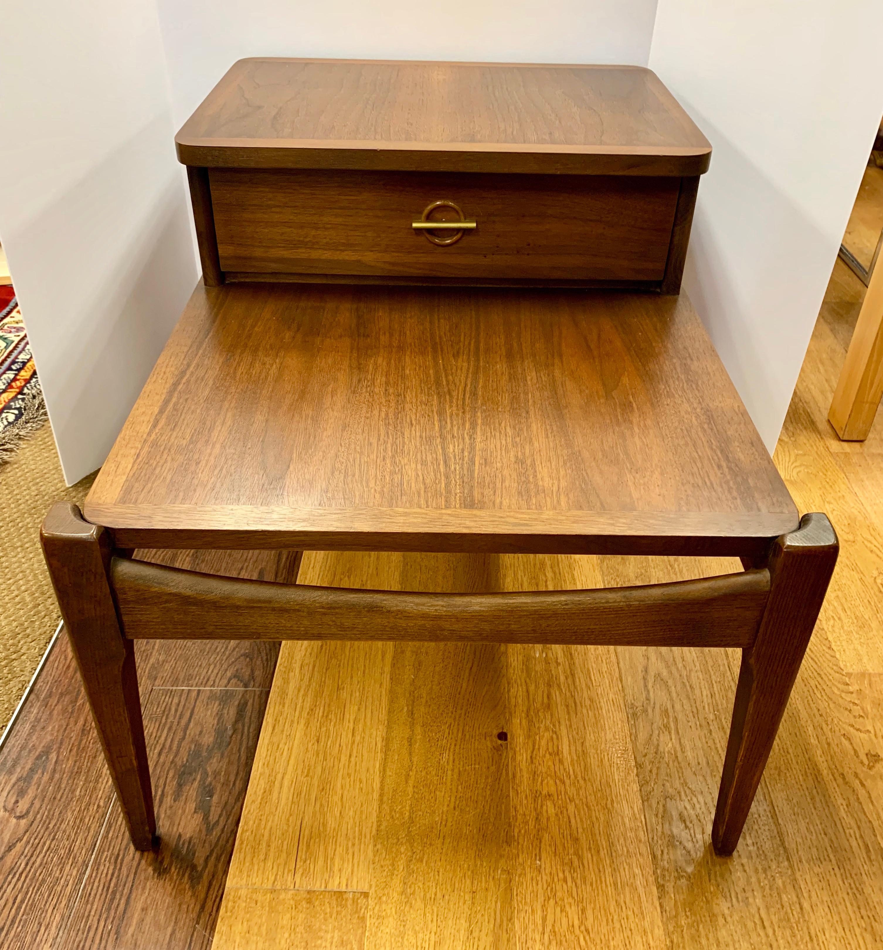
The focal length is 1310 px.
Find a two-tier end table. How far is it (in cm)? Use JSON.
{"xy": [441, 389], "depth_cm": 106.3}
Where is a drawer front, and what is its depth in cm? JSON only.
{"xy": [478, 252], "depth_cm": 118.4}
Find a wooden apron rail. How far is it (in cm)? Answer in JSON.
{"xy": [433, 615], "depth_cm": 95.4}
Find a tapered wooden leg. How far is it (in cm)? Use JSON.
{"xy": [100, 659], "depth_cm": 97.6}
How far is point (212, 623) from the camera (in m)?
0.965
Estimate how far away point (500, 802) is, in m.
1.147
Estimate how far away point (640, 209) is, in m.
1.165
